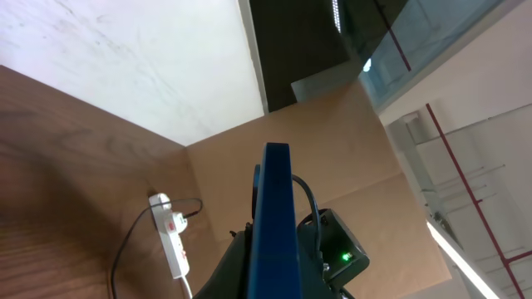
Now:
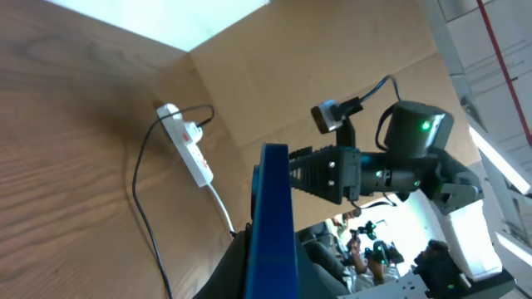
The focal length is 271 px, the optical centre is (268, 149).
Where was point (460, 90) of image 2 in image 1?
[433, 205]
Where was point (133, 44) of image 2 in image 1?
[142, 138]
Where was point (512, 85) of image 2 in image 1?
[479, 206]
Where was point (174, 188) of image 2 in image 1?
[149, 277]
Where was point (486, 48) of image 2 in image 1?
[451, 171]
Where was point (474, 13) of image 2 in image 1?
[437, 140]
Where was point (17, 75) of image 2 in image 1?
[48, 161]
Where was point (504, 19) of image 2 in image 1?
[462, 149]
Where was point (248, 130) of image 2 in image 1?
[229, 225]
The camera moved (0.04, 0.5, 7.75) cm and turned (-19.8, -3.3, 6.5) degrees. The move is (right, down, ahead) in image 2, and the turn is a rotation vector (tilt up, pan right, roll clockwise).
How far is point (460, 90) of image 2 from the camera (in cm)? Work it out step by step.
In image 1: (433, 205)
Lens distortion: small
Without the rotation = (433, 205) rotated by (19.8, 3.3, -6.5) degrees = (456, 90)
Disparity in x = 456 - 460 = -4 px, too small to triangulate
Depth ≈ 303.0 cm
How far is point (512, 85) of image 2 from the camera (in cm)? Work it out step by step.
In image 1: (479, 206)
Lens distortion: small
Without the rotation = (479, 206) rotated by (19.8, 3.3, -6.5) degrees = (506, 85)
Disparity in x = 506 - 512 = -6 px, too small to triangulate
Depth ≈ 274.7 cm
